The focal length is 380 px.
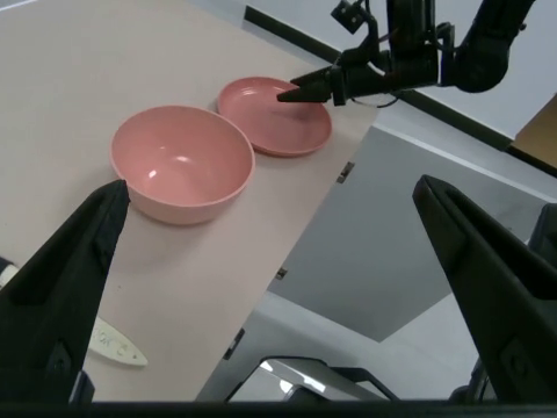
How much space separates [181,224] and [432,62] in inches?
14.60

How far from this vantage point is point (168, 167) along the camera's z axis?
1.473 ft

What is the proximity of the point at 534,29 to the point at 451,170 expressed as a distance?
1570 millimetres

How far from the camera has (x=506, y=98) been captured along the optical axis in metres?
2.051

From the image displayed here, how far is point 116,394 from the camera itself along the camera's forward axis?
0.296m

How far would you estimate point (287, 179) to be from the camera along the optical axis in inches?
20.08

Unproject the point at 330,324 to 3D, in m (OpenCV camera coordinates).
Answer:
(0.166, 0.377, 1.252)

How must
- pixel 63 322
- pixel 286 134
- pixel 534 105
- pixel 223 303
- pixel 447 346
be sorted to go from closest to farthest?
1. pixel 63 322
2. pixel 223 303
3. pixel 286 134
4. pixel 447 346
5. pixel 534 105

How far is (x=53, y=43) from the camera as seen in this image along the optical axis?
595 millimetres

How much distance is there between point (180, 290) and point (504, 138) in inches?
91.02

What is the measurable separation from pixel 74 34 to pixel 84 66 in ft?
0.341

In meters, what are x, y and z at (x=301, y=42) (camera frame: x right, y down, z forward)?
(0.126, -0.959, 2.212)

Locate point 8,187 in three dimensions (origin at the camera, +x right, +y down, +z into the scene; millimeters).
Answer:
(-299, -24, 396)

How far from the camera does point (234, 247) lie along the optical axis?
1.372 feet

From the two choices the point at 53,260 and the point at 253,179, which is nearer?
the point at 53,260

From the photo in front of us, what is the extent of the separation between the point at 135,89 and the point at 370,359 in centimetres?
106.5

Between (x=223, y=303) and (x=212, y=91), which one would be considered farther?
(x=212, y=91)

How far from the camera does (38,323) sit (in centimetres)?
7.0

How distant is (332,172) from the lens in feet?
1.786

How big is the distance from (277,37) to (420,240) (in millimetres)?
1787

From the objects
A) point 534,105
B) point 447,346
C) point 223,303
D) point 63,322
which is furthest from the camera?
point 534,105

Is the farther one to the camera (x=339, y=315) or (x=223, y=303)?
(x=339, y=315)

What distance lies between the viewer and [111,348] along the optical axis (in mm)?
311
